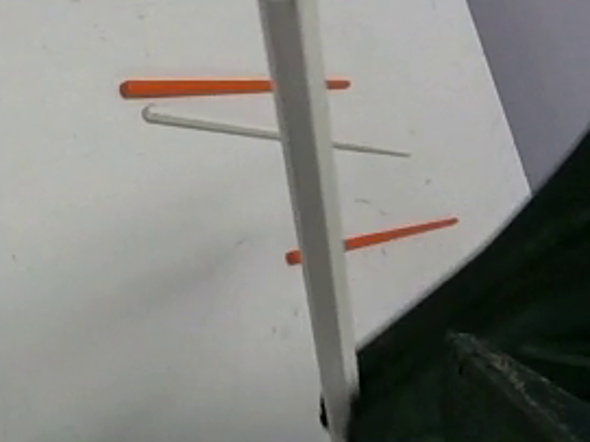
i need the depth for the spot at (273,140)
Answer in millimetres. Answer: 496 millimetres
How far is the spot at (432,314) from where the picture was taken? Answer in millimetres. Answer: 167 millimetres
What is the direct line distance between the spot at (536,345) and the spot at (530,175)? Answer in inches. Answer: 25.7 inches
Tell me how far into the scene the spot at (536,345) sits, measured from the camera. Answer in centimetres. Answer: 16.3 centimetres
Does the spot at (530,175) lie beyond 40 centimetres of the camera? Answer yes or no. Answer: yes
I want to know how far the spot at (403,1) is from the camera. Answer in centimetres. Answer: 63.9 centimetres
